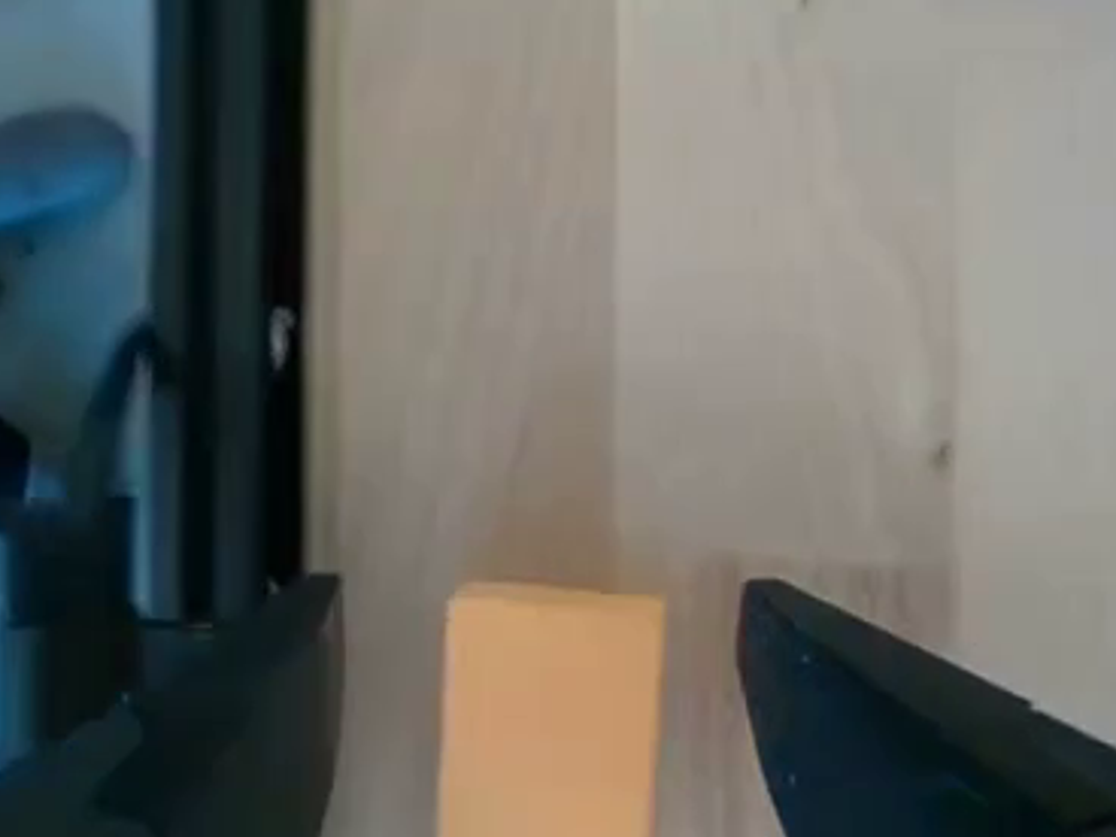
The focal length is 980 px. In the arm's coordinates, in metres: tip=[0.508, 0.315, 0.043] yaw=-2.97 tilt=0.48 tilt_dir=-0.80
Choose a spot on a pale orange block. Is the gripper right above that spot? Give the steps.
Pale orange block: pixel (553, 656)
Spot straight below the gripper: (587, 603)
Error right in the image ≈ -0.005 m
Error up in the image ≈ -0.007 m
Image right, in the arm's axes = (cos(yaw), sin(yaw)) = (cos(-2.97), sin(-2.97)) = (-0.985, -0.171)
Image up, in the arm's axes = (-sin(yaw), cos(yaw)) = (0.171, -0.985)
Move = error right × image right + error up × image up = -0.005 × (-0.985, -0.171) + (-0.007) × (0.171, -0.985) = (0.004, 0.008) m
Goal = tip + move = (0.508, 0.315) + (0.004, 0.008) = (0.512, 0.323) m
Length of the move = √(0.004² + 0.008²) = 0.009 m
Lined up (within 0.02 m)? 0.009 < 0.02, so yes
